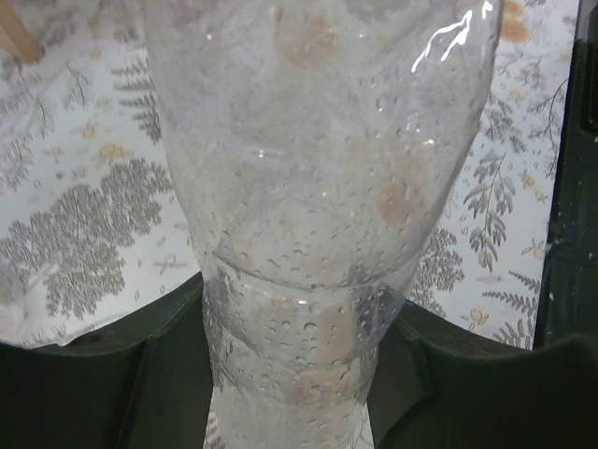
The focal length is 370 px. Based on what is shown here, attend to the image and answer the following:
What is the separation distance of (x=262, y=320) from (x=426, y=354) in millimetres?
34

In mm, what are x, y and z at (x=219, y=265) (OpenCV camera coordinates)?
(-16, 8, 79)

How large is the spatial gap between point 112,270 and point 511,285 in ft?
0.87

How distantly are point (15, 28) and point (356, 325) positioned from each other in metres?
0.36

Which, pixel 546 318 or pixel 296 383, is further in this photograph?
pixel 546 318

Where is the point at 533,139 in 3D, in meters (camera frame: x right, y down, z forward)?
(0.207, -0.075, 0.310)

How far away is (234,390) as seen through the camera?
0.337 ft

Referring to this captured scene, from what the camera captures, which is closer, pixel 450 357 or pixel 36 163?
pixel 450 357

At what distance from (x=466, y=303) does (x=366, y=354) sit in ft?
0.59

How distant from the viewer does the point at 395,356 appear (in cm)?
8.4

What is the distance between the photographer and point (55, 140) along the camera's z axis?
0.903 ft

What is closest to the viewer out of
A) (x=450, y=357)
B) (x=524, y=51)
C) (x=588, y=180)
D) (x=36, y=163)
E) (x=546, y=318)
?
(x=450, y=357)

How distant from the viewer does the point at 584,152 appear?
0.31m

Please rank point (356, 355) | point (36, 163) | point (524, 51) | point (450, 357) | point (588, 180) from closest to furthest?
point (450, 357) < point (356, 355) < point (36, 163) < point (588, 180) < point (524, 51)

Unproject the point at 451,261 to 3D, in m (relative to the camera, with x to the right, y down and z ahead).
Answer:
(0.111, 0.023, 0.253)

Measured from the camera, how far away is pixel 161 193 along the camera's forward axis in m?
0.26

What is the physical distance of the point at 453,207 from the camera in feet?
0.90

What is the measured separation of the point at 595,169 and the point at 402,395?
0.33 m

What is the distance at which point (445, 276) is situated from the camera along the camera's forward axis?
248 mm

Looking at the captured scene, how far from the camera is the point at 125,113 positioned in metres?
0.29

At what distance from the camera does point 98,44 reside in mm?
325

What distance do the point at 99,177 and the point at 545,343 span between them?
0.33 meters

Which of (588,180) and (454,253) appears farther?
(588,180)
